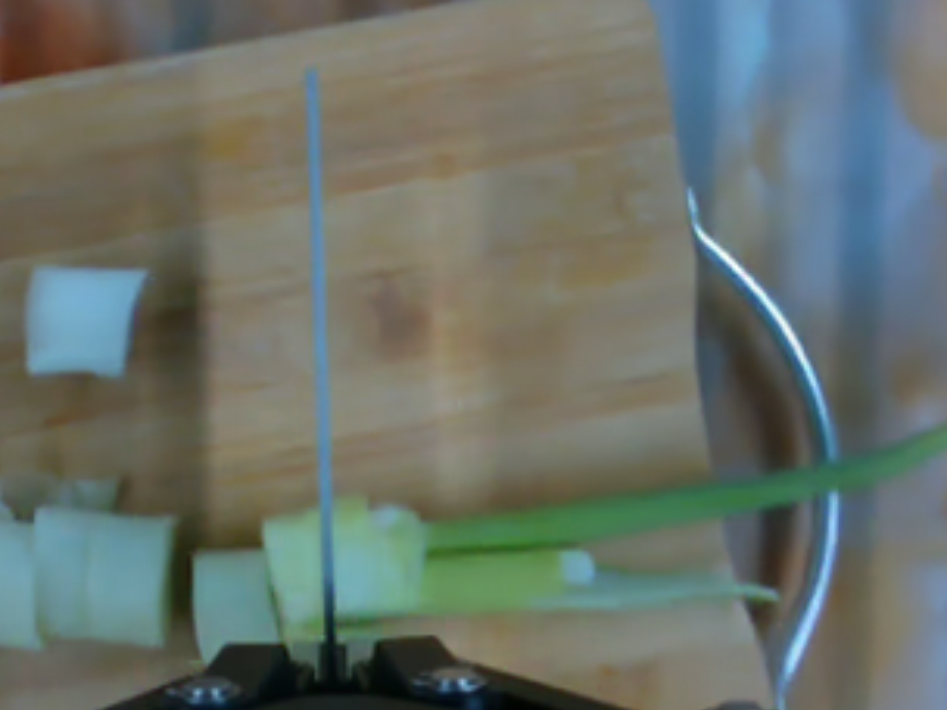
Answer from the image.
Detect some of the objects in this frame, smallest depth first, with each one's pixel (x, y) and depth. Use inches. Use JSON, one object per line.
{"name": "chopped leek piece", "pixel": [129, 574], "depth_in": 12.3}
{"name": "chopped leek piece", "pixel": [232, 593], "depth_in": 12.4}
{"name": "chopped leek piece", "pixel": [79, 319], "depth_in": 12.4}
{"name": "chopped leek piece", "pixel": [63, 537], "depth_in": 12.4}
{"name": "chopped leek piece", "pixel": [381, 552], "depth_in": 12.4}

